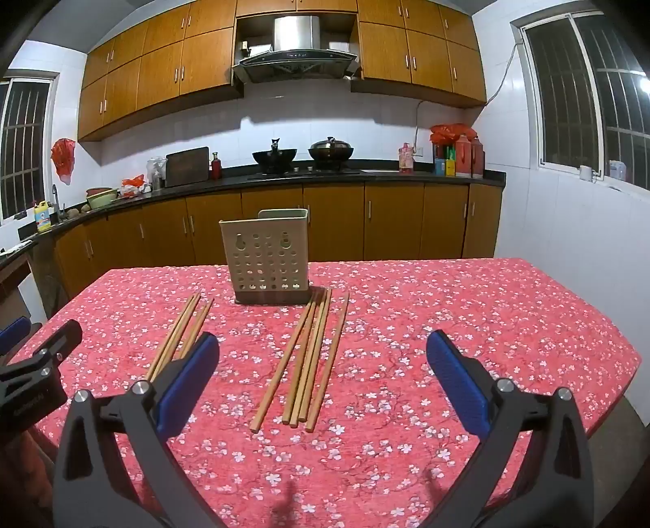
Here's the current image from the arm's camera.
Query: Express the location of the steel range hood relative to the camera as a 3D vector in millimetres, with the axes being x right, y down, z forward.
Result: (-180, -1381, 1212)
